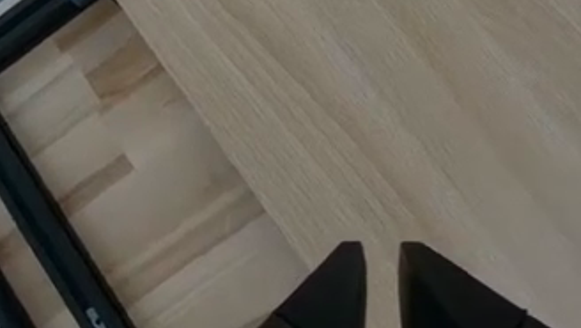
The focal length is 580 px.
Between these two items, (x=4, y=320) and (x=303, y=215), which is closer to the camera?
(x=303, y=215)

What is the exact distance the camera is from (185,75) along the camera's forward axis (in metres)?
0.326

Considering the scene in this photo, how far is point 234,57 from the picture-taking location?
0.322m

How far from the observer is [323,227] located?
0.304m

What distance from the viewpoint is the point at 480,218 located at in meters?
0.290

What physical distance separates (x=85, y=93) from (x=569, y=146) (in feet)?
0.965

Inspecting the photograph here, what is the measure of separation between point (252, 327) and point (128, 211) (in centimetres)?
10.7

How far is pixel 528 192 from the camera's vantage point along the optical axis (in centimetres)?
28.8

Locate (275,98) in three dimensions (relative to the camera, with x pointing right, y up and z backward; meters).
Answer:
(-0.008, 0.036, -0.316)

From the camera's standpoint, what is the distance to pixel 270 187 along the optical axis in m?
0.311

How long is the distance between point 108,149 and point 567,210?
0.903ft

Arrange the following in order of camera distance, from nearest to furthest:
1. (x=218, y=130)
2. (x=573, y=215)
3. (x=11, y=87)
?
(x=573, y=215)
(x=218, y=130)
(x=11, y=87)

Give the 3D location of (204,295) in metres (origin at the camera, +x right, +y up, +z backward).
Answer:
(-0.052, -0.081, -0.355)

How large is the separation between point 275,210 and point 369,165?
56 millimetres

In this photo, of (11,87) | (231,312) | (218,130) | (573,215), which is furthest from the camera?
(11,87)

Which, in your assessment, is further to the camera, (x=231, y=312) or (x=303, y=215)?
(x=231, y=312)

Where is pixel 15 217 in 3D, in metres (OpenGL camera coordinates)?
(-0.165, -0.032, -0.355)

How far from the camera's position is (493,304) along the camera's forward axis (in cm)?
7.6

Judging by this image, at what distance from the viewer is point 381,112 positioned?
1.000 ft

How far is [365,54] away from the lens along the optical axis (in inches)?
12.18

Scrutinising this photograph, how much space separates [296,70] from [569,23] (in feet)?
0.482

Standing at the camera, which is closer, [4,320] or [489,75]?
[489,75]

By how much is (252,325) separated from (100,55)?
0.198 meters
